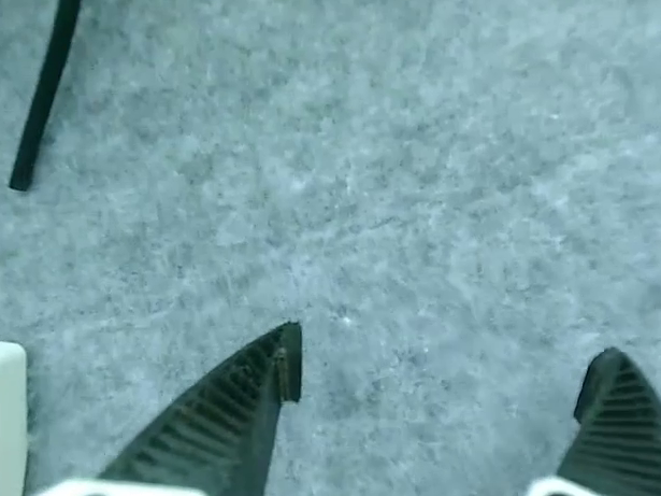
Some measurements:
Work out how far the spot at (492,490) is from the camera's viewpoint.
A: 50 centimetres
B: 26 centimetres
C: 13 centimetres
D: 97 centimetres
C
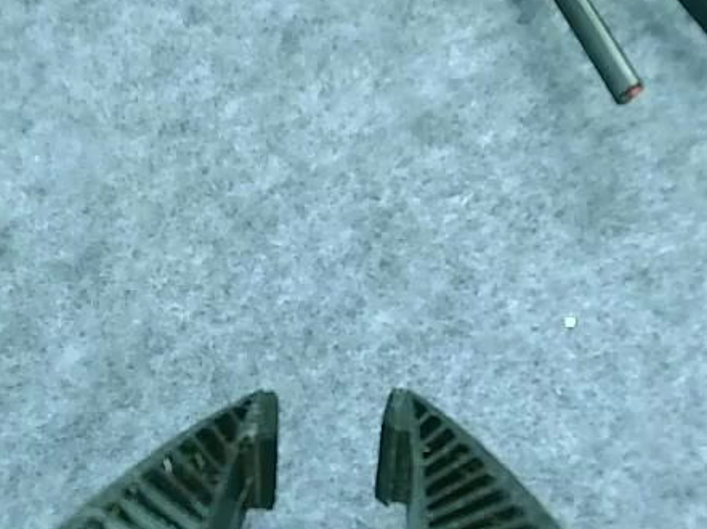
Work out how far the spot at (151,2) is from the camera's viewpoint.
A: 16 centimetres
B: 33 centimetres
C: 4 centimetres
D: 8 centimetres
A
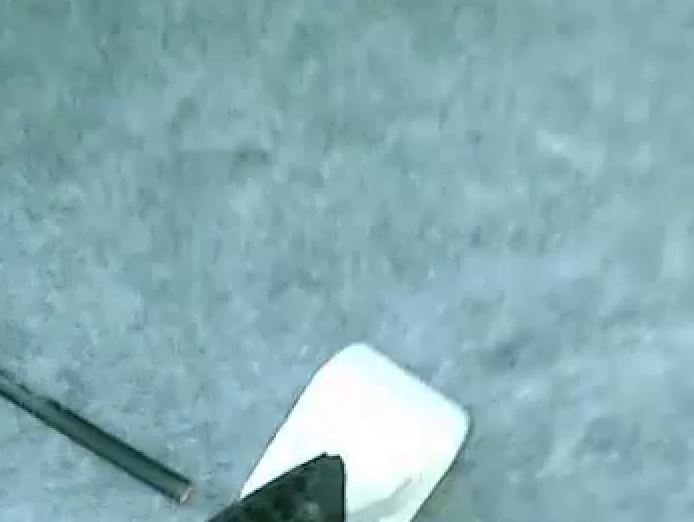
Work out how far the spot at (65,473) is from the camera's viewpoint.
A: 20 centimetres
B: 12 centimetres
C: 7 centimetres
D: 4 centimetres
A
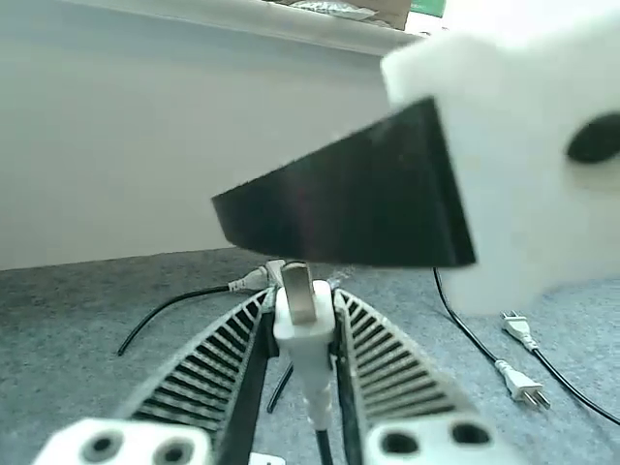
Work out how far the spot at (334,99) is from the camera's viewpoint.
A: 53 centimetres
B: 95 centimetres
A
